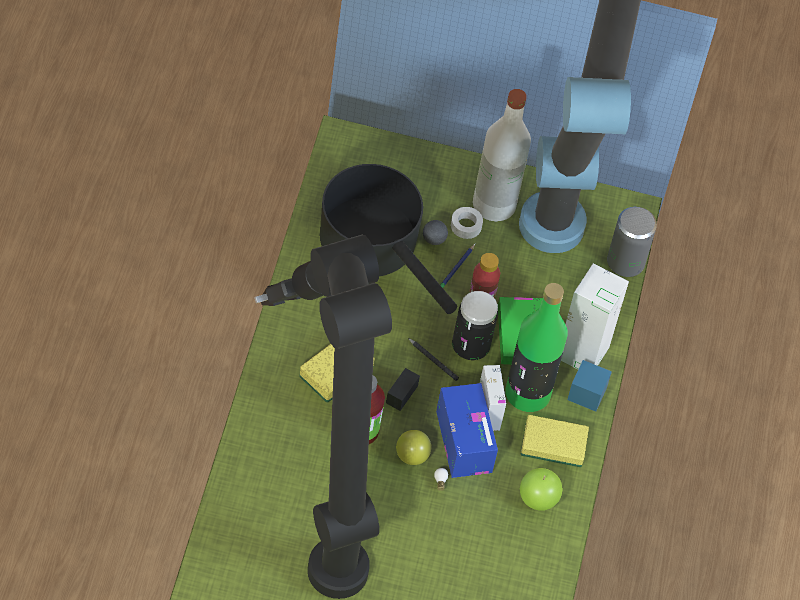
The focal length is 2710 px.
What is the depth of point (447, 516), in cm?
433.2
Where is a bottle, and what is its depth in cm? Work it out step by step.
Location: (503, 162)
Edges: (483, 150), (526, 159)
Span in the image = sqrt((526 - 483)**2 + (159 - 150)**2) = 44 px
Physical span ~ 7.4 cm
Distance from the camera = focal length * physical span / span in the image = 2710 * 7.4 / 44 = 455.8 cm
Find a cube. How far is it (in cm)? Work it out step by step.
Location: (589, 385)
Edges: (581, 405), (597, 366)
Span in the image = sqrt((597 - 581)**2 + (405 - 366)**2) = 42 px
Physical span ~ 7.0 cm
Distance from the camera = focal length * physical span / span in the image = 2710 * 7.0 / 42 = 451.7 cm
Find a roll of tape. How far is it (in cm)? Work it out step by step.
Location: (468, 215)
Edges: (451, 223), (482, 223)
Span in the image = 482 - 451 = 31 px
Physical span ~ 5.3 cm
Distance from the camera = focal length * physical span / span in the image = 2710 * 5.3 / 31 = 463.3 cm
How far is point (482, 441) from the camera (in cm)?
432.9
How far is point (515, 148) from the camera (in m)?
4.50
